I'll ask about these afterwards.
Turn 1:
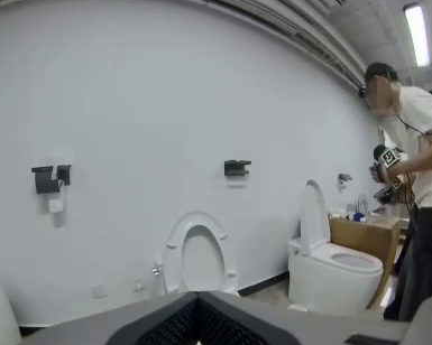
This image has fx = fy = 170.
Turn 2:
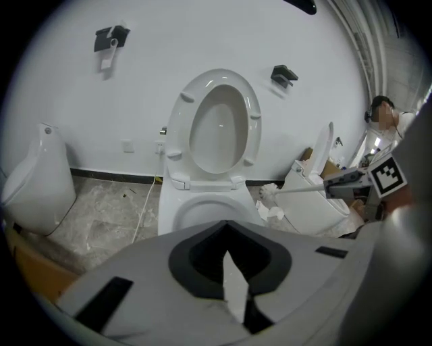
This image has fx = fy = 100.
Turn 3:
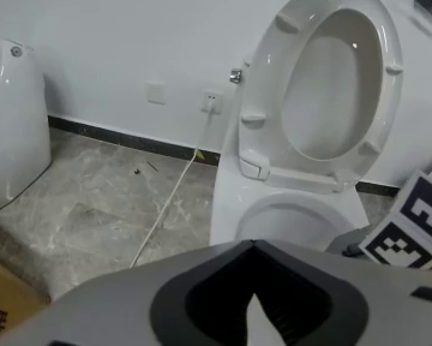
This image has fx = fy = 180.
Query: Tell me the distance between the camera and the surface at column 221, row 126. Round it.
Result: 78 centimeters
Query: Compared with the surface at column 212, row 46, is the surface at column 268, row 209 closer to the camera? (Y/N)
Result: Y
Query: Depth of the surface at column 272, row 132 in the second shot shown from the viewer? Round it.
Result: 80 centimeters
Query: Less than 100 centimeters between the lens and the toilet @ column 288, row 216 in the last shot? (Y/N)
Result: Y
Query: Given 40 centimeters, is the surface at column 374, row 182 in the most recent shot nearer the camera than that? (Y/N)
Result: N
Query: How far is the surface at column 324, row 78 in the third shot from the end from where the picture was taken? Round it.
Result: 212 centimeters
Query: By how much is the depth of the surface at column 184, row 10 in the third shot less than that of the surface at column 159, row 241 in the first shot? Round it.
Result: 42 centimeters
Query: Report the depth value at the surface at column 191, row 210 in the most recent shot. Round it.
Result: 76 centimeters
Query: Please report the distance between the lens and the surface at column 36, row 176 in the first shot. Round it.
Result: 54 centimeters
